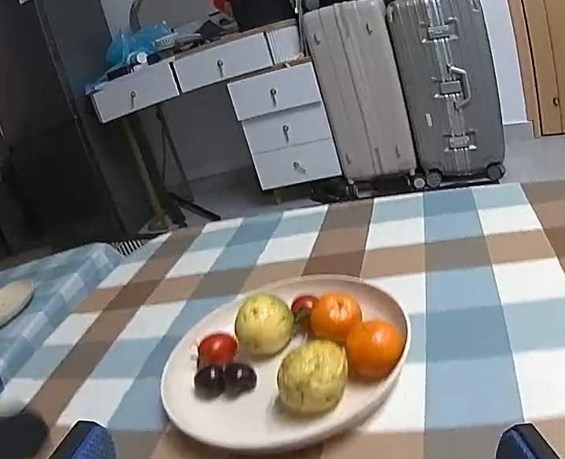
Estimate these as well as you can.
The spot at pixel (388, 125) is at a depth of 2.26 m.
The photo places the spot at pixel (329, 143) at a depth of 2.41 m.
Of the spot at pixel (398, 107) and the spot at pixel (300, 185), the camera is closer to the spot at pixel (398, 107).
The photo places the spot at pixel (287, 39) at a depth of 2.26 m.
